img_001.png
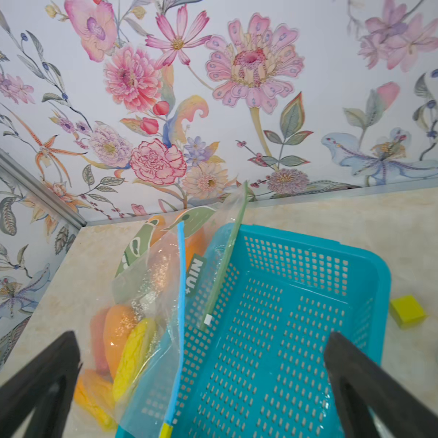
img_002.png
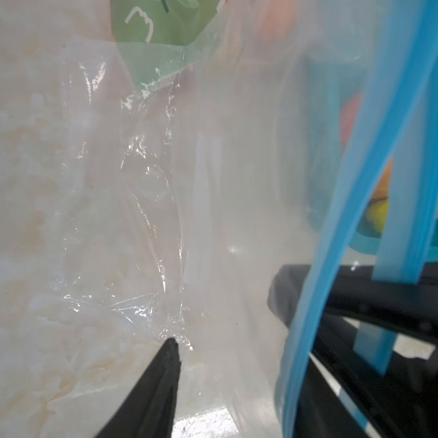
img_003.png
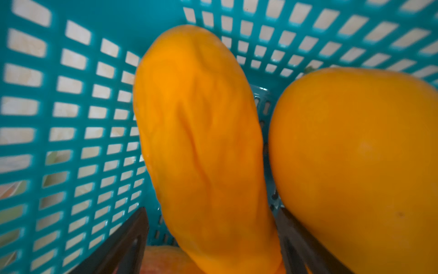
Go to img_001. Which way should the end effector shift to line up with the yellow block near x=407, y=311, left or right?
Right
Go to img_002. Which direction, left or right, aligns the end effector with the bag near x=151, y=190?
Left
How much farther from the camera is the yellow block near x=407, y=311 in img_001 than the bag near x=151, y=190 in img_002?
5.6 centimetres
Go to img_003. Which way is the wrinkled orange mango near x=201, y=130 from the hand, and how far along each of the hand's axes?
0.6 centimetres to the left, then 5.8 centimetres up, then 0.3 centimetres back
